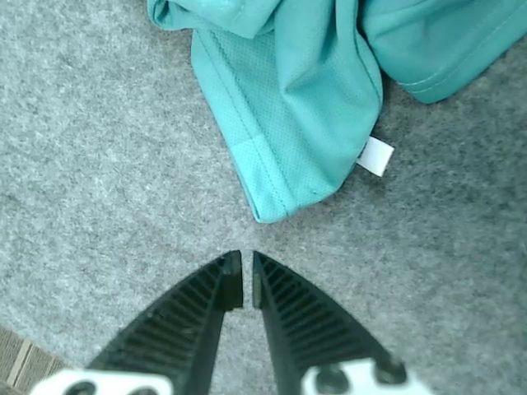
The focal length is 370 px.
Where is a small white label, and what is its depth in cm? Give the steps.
Position in the image: (375, 156)
Opposite edges: (368, 170), (384, 141)
Apparent span = √((384 − 368)² + (170 − 141)²) = 33 px
Real span ≈ 1.4 cm
Distance = focal length × real span ÷ apparent span = 370 × 1.4 ÷ 33 = 15.7 cm
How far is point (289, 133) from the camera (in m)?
0.172
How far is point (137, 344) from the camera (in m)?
0.087
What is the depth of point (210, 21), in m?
0.147
